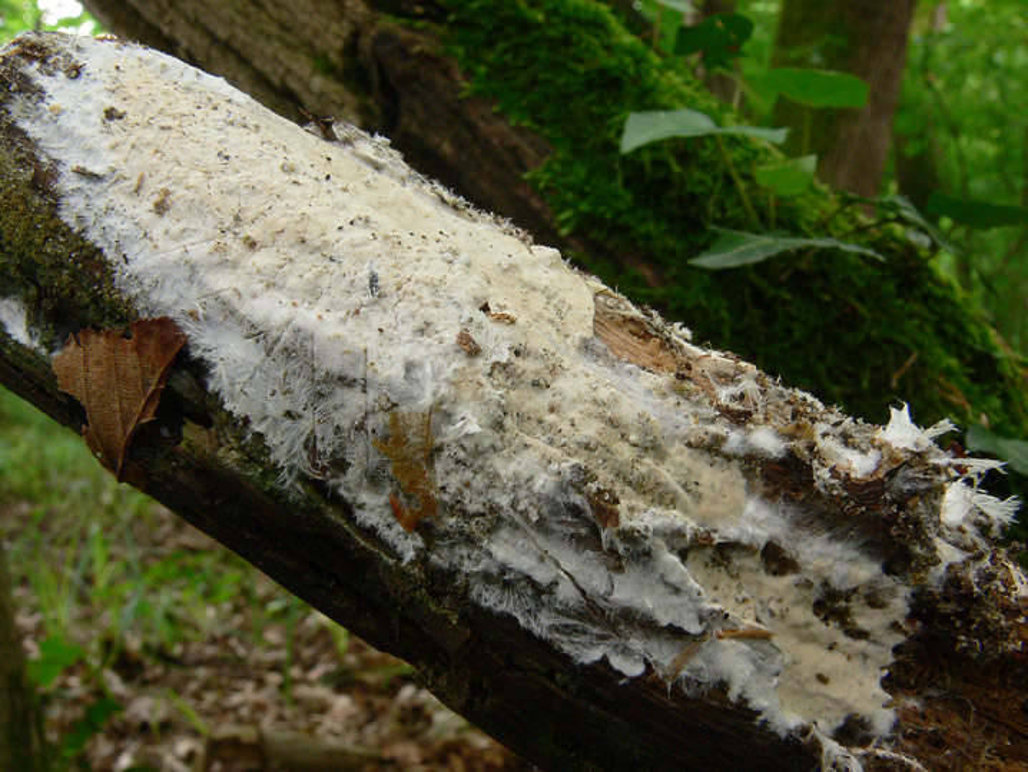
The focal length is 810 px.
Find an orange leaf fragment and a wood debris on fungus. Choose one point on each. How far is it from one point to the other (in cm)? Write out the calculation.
Orange leaf fragment: pixel (118, 384), depth: about 19.6 cm
Wood debris on fungus: pixel (411, 464), depth: about 18.6 cm
Gap in the image plane: about 7.5 cm
Depth gap = 19.6 - 18.6 = 1.0 cm
Straight-line distance = sqrt(gap in the image plane^2 + depth gap^2) = sqrt(7.5^2 + 1.0^2) = 7.6 cm
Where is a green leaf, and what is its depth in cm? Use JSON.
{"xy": [763, 248], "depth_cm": 30.4}
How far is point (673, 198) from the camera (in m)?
0.349
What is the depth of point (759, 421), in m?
0.201
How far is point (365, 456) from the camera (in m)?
0.189
